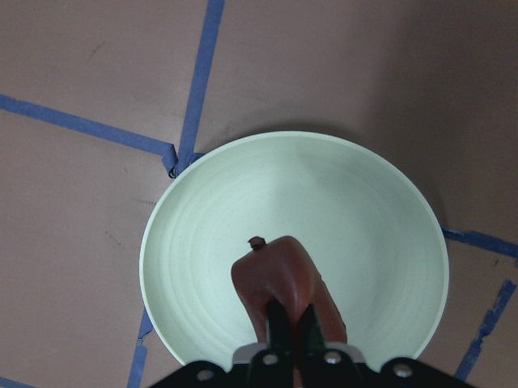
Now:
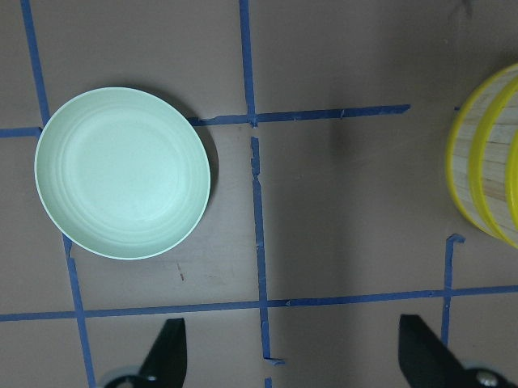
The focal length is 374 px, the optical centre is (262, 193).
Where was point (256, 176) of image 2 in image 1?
[481, 337]
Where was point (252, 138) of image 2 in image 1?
[507, 282]
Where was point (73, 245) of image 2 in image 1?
[152, 332]
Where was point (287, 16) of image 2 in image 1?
out of view
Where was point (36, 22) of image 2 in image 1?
out of view
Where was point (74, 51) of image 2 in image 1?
[283, 42]
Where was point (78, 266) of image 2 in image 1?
[149, 360]
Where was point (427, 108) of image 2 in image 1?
out of view
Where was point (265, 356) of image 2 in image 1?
out of view
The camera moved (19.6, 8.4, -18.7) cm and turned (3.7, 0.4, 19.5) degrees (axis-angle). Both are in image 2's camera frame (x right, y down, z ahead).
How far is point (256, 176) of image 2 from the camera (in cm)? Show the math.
Match in image 1: (481, 337)
Lens distortion: small
Without the rotation = (481, 337) rotated by (-3.7, -0.4, -19.5) degrees = (522, 281)
Shift in x = 522 - 256 = 266 px
Pixels from centre = 522 - 262 = 260 px
Depth = (focal length * move right - pixels from centre * move ahead) / shift = (374 * 19.6 - 260 * (-18.7)) / 266 = (7330.4 - (-4862)) / 266 = 12192.4 / 266 = 45.8 cm
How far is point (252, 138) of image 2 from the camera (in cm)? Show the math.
Match in image 1: (507, 282)
Lens distortion: small
Without the rotation = (507, 282) rotated by (-3.7, -0.4, -19.5) degrees = (526, 219)
Shift in x = 526 - 252 = 274 px
Pixels from centre = 526 - 262 = 264 px
Depth = (focal length * move right - pixels from centre * move ahead) / shift = (374 * 19.6 - 264 * (-18.7)) / 274 = (7330.4 - (-4936.8)) / 274 = 12267.2 / 274 = 44.8 cm
